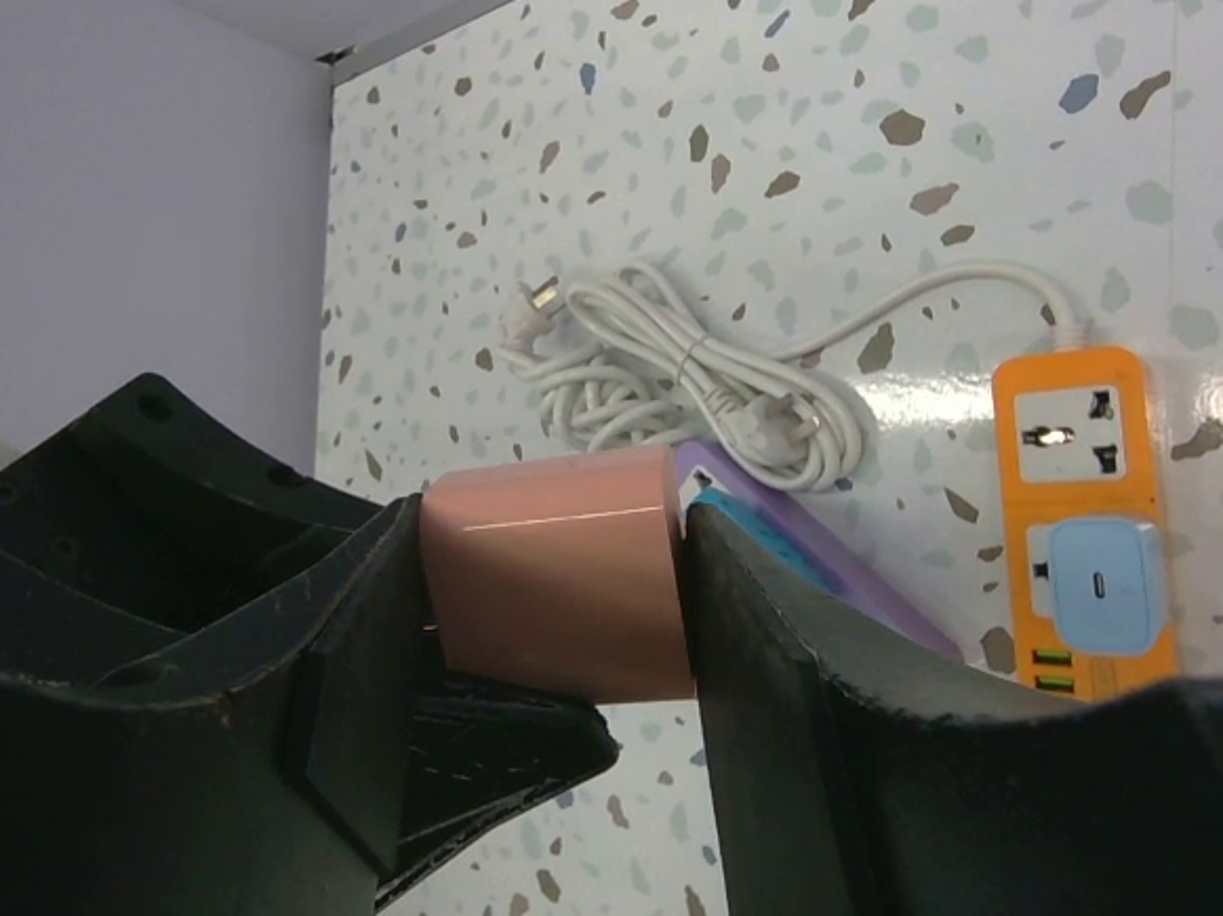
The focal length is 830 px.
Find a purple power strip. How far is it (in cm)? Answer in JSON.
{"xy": [702, 462], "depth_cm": 40.6}
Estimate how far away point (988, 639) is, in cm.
34.3
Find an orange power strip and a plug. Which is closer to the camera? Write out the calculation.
Orange power strip: at (1070, 409), depth ≈ 29.9 cm
Plug: at (1108, 573), depth ≈ 25.4 cm
Depths: 25.4 < 29.9
Answer: plug
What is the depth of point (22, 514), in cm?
15.9
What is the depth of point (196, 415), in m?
0.187
